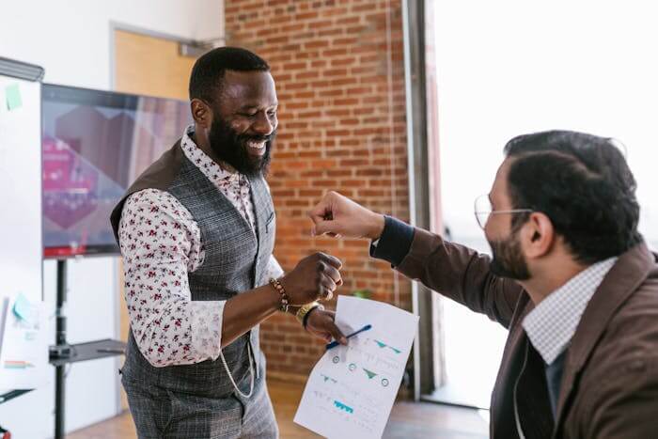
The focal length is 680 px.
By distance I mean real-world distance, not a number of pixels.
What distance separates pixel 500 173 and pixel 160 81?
148 inches

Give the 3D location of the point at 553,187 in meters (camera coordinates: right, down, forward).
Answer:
(0.40, -0.06, 1.22)

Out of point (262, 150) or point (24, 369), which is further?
point (24, 369)

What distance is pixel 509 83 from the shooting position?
14.1ft

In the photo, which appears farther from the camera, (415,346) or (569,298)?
(415,346)

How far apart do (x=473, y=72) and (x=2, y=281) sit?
3061 millimetres

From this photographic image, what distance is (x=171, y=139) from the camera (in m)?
3.80

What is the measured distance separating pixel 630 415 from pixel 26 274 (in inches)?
96.2

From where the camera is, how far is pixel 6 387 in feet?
8.50

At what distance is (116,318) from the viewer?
424 centimetres

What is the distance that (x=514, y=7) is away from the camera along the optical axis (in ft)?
13.9

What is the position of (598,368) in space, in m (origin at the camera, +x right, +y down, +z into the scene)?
(0.42, 0.23, 1.07)

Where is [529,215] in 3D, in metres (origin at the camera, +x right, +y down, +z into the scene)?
(0.37, -0.01, 1.26)

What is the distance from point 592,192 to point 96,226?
273 centimetres

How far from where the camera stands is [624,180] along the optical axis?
1.24 metres

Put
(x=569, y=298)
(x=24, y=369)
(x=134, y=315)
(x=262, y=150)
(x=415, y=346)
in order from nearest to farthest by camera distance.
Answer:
(x=569, y=298), (x=134, y=315), (x=262, y=150), (x=24, y=369), (x=415, y=346)

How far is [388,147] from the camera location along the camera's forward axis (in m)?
4.53

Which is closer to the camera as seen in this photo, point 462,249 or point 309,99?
point 462,249

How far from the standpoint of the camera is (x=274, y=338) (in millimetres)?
5094

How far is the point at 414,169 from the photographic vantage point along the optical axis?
14.8 ft

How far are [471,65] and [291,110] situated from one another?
4.29 ft

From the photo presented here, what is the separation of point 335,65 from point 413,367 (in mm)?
2114

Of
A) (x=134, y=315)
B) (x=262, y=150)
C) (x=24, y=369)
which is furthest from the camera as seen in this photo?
(x=24, y=369)
